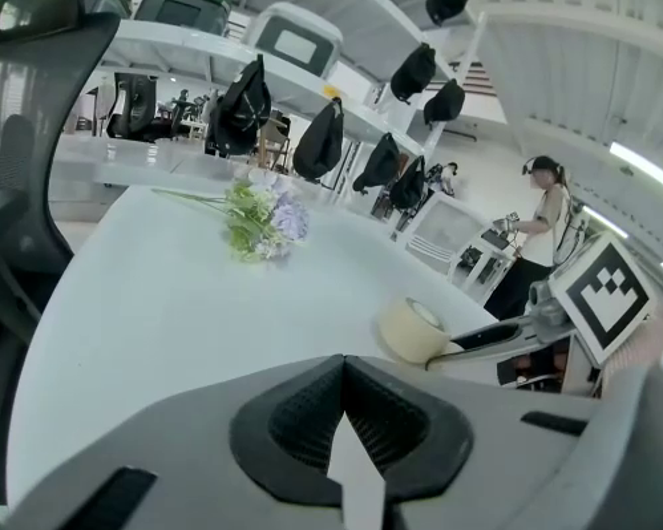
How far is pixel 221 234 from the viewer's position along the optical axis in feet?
0.877

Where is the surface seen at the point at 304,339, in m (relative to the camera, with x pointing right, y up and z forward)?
(-0.024, -0.068, 0.177)

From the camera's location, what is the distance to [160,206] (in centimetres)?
26.1

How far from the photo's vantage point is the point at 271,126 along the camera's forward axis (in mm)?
2096

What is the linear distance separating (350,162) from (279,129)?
59.35 inches

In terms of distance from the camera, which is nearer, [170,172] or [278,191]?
[278,191]

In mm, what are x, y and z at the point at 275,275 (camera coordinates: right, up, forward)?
(-68, -13, 242)

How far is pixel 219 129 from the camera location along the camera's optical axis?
409 millimetres

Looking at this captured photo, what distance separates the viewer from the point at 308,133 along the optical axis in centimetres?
53.3

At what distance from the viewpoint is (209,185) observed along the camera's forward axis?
1.659 ft

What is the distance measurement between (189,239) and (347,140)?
134.6 cm

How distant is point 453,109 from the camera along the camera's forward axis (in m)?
0.651

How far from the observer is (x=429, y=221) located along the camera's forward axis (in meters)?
1.053

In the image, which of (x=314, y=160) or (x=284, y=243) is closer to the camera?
(x=284, y=243)

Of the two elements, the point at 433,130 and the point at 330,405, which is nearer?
the point at 330,405

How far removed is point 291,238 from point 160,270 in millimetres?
143

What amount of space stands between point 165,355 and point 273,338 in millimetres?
84

